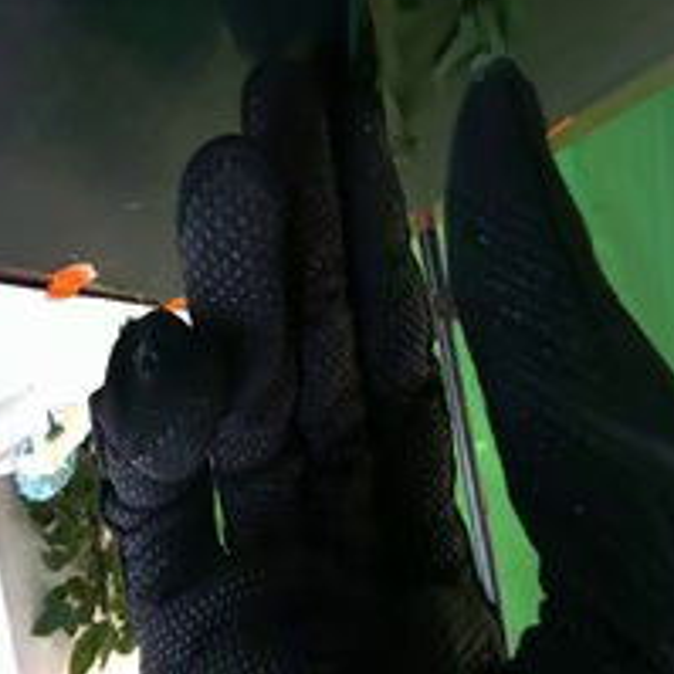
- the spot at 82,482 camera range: 275.2 cm.
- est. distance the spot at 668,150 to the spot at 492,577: 109.3 cm.
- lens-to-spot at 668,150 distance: 111.0 cm.
